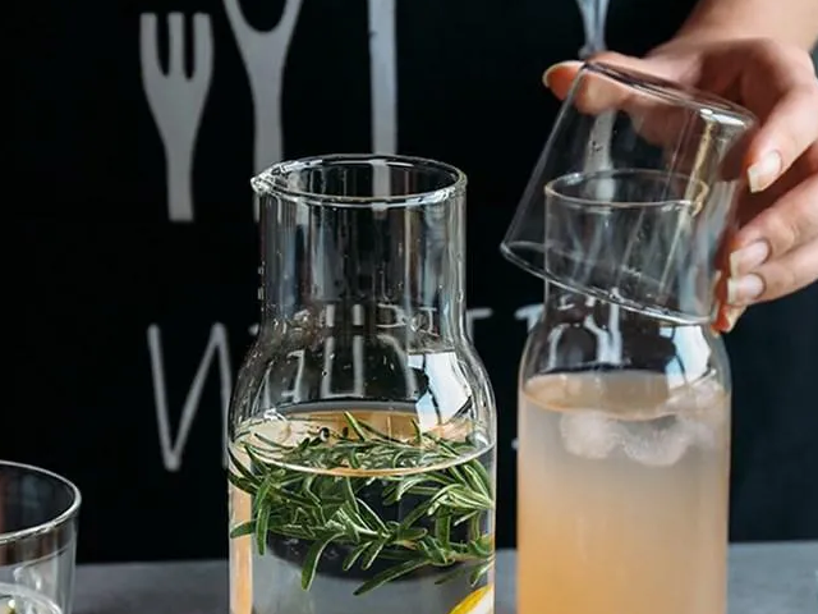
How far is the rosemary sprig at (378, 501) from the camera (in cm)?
88.2
